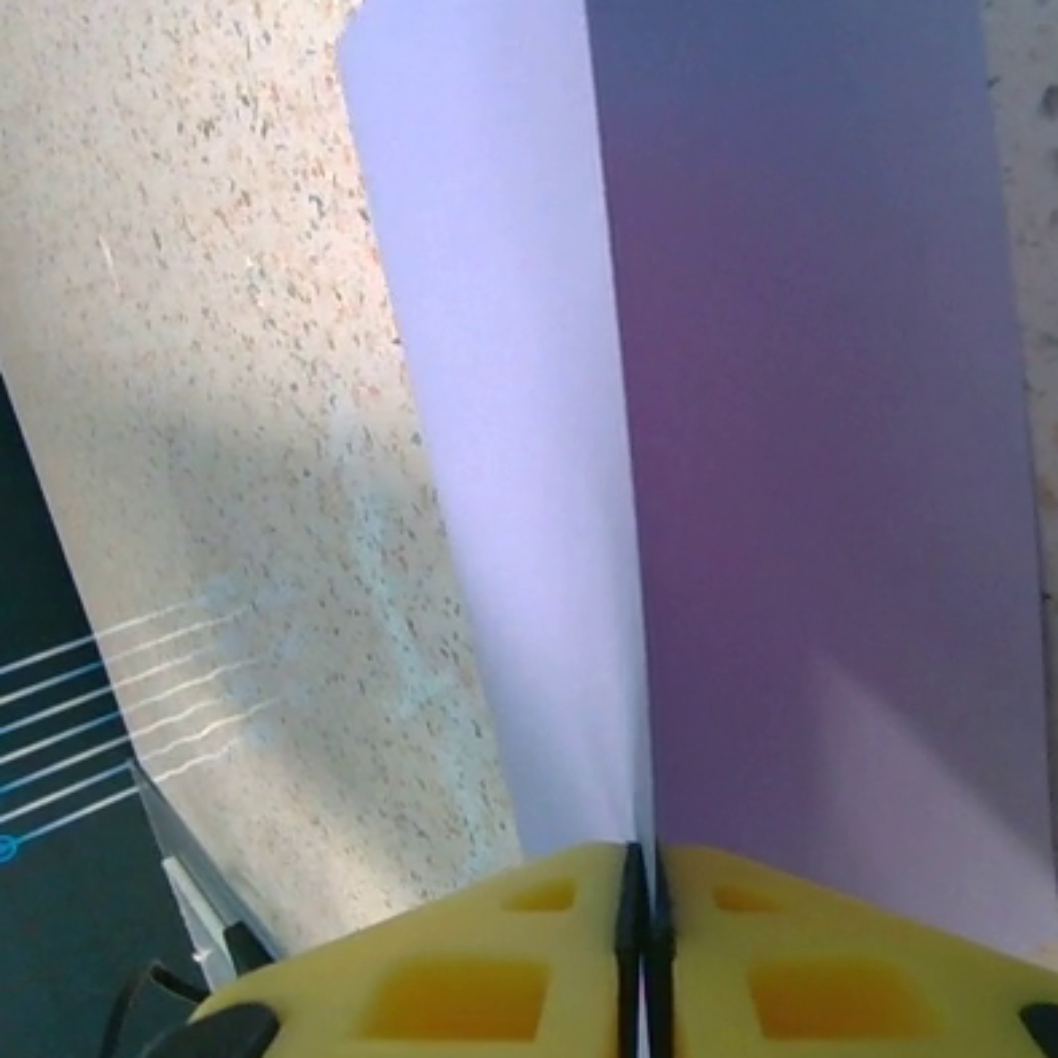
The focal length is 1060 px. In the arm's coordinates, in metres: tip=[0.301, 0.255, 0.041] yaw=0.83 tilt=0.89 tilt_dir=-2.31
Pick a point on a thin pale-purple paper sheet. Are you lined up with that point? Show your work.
Thin pale-purple paper sheet: pixel (780, 81)
Where the gripper would land, going straight down: (813, 782)
Gap right in the picture ≈ -0.013 m
Gap up in the picture ≈ 0.065 m
Picture right, in the arm's axes = (cos(yaw), sin(yaw)) = (cos(0.83), sin(0.83)) = (0.675, 0.738)
Picture up, in the arm's axes = (-sin(yaw), cos(yaw)) = (-0.738, 0.675)
Move = gap right × picture right + gap up × picture up = -0.013 × (0.675, 0.738) + 0.065 × (-0.738, 0.675) = (-0.057, 0.034) m
New position = tip + move = (0.301, 0.255) + (-0.057, 0.034) = (0.244, 0.289) m
Distance to move = √((-0.057)² + 0.034²) = 0.066 m
Lined up (within 0.02 m)? 0.066 ≥ 0.02, so no
